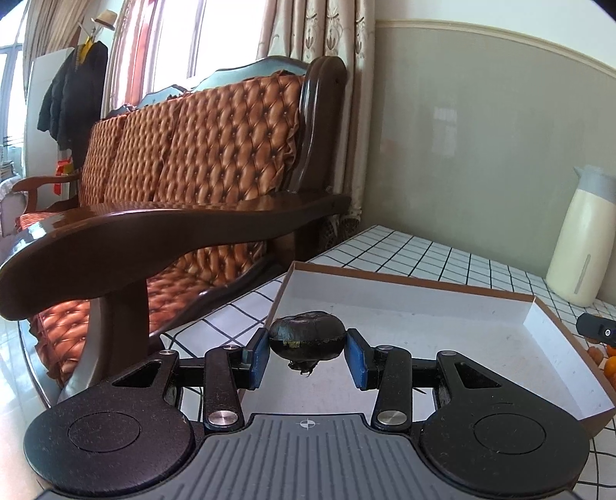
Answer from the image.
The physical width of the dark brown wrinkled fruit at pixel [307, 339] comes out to 3.4 centimeters.
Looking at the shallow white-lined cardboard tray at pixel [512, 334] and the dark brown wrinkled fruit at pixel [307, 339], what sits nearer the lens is the dark brown wrinkled fruit.
